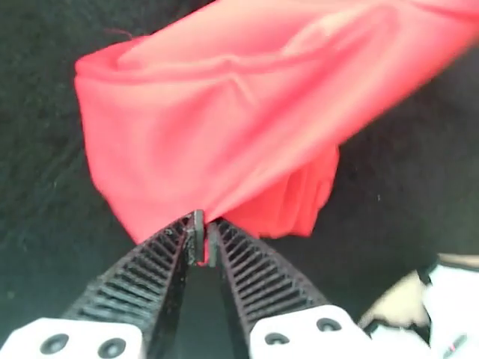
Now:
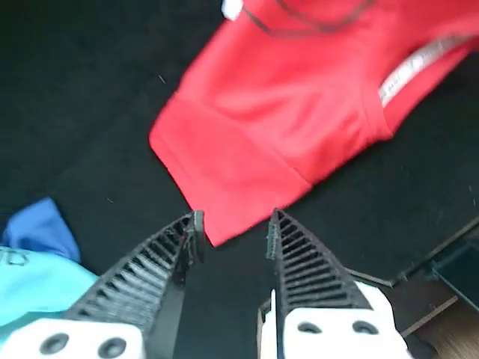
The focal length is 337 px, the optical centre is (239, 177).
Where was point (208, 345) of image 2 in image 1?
out of view
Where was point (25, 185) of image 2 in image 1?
out of view
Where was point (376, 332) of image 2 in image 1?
on the gripper
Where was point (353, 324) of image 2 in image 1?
on the gripper
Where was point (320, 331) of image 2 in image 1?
on the gripper
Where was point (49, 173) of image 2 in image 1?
out of view
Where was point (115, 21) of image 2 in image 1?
out of view
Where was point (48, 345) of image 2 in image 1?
on the gripper
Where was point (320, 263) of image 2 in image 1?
on the gripper
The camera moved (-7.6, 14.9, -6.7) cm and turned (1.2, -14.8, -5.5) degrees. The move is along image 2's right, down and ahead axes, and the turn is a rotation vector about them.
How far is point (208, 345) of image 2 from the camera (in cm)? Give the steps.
Match in image 1: out of view, so can't triangulate
Depth ≈ 31.1 cm
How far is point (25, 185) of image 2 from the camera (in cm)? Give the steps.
Match in image 1: out of view, so can't triangulate
Depth ≈ 37.8 cm
